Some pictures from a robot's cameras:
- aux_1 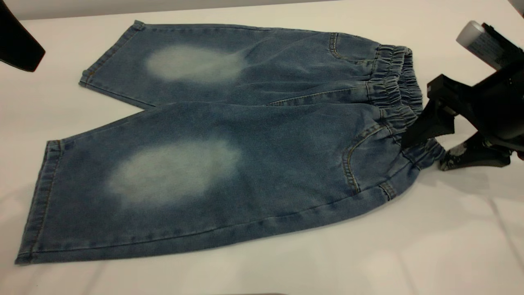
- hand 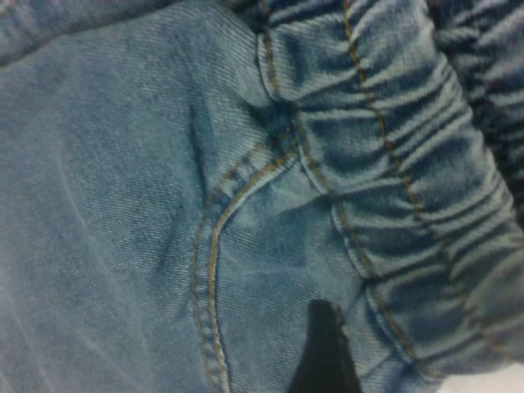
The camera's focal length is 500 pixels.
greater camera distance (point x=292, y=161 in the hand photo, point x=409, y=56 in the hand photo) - point x=292, y=161 in the hand photo
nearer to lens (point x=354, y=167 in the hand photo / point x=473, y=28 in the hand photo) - point x=473, y=28 in the hand photo
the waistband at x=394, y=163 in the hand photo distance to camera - 5.7 inches
